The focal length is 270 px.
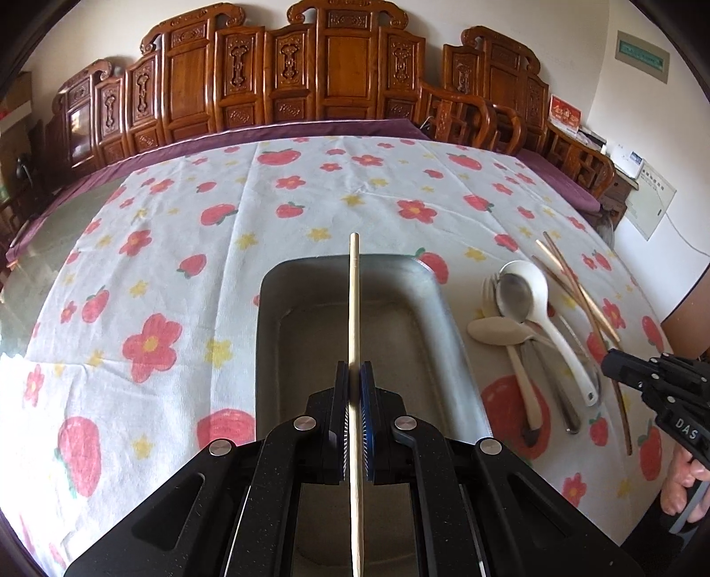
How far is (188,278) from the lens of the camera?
0.795 ft

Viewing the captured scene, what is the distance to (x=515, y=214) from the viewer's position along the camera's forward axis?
14.76 inches

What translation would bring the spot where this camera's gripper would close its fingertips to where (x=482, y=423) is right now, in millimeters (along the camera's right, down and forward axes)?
(71, 32, -3)

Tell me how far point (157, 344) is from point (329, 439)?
20.7cm

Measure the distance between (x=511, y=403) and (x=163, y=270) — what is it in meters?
0.366

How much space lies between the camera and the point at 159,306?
0.716 feet

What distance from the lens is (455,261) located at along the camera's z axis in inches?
11.18

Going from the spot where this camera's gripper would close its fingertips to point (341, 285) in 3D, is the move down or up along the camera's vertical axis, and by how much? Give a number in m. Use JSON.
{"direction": "up", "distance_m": 0.048}

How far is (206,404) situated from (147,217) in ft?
1.063

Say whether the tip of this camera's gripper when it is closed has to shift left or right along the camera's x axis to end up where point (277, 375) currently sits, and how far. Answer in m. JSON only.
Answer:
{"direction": "left", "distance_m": 0.056}

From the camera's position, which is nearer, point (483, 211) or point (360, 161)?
point (483, 211)

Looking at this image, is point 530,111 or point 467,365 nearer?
point 467,365

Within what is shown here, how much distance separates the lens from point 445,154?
1.670 ft

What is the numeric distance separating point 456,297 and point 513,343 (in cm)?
7.1

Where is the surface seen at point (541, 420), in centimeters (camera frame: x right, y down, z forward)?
(14.5, 9.2, 16.1)

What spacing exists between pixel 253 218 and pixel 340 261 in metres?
0.174

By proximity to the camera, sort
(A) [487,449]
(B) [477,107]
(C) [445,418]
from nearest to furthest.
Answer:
(A) [487,449], (C) [445,418], (B) [477,107]

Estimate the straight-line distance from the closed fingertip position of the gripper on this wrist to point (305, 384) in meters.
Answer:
0.072

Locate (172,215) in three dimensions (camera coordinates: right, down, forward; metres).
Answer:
(-0.261, -0.125, 0.314)

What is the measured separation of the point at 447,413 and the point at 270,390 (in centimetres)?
12.3

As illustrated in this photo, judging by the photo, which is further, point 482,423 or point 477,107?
point 477,107

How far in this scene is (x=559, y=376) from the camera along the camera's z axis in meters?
0.201

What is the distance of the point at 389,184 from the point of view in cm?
38.2

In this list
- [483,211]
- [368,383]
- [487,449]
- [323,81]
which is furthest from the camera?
[323,81]

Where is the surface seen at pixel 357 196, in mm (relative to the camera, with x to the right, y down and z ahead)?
(5, -143, 352)

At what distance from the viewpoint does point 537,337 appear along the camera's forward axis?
0.217 m

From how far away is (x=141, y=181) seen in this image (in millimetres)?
396
